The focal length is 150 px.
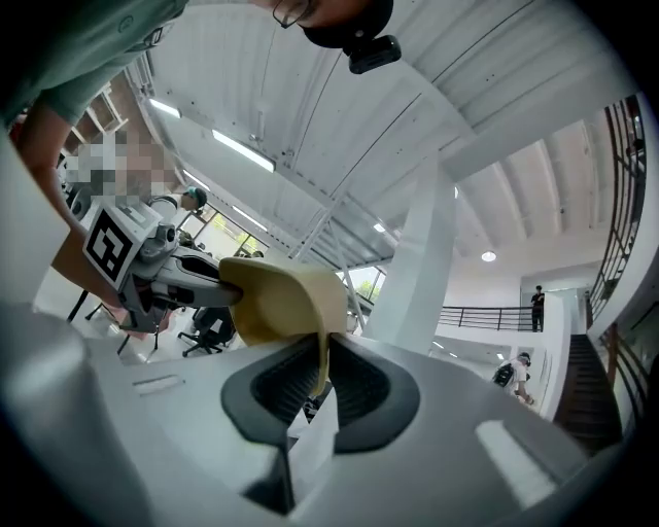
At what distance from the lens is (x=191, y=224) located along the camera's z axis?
431.3 centimetres

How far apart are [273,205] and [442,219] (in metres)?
3.22

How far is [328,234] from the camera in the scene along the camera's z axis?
3.939 ft

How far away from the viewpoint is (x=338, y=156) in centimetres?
158.5

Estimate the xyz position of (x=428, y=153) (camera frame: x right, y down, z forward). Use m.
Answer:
(0.904, -0.961, 1.092)

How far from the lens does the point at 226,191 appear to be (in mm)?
3613

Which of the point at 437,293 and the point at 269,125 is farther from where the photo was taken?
the point at 269,125

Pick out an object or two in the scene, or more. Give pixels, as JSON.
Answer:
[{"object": "railed balcony", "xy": [495, 314]}]

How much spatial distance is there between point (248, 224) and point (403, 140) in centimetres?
473.2

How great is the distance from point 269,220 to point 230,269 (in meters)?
3.86

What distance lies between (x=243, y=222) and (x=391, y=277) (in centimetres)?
504.4

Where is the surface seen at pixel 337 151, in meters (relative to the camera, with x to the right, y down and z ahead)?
(0.104, -1.220, 1.532)

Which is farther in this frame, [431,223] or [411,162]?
[411,162]

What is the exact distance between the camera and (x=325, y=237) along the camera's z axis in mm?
1262

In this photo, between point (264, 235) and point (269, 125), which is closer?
point (269, 125)

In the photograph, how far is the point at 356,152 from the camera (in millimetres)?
1445

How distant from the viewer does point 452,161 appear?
2.728 feet

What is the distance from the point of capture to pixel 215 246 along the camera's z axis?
14.311 feet
